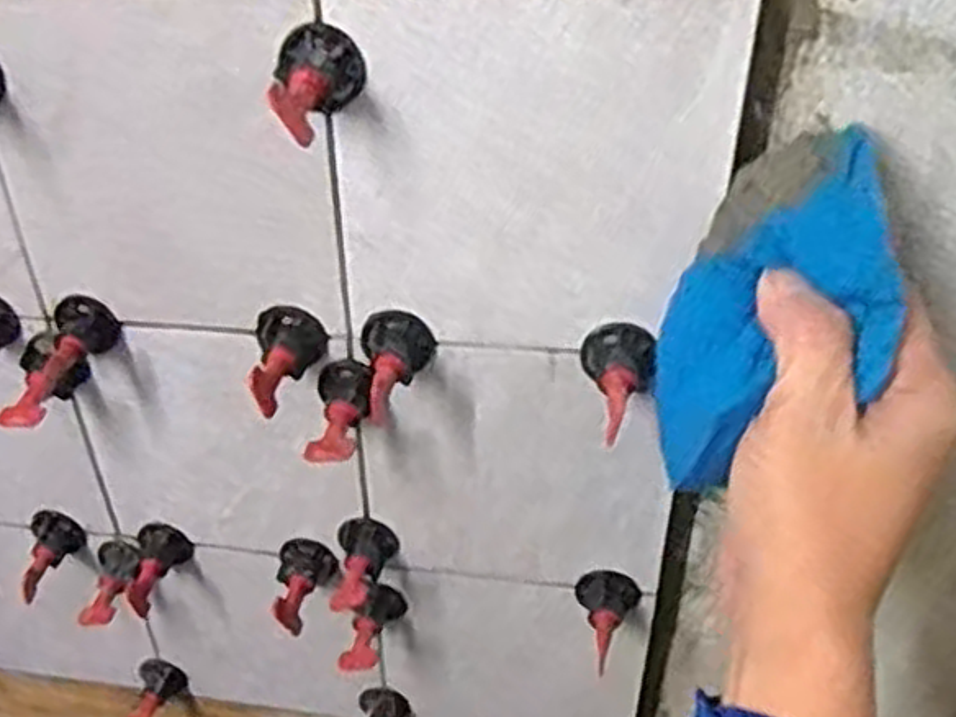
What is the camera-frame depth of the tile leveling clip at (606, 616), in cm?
53.1
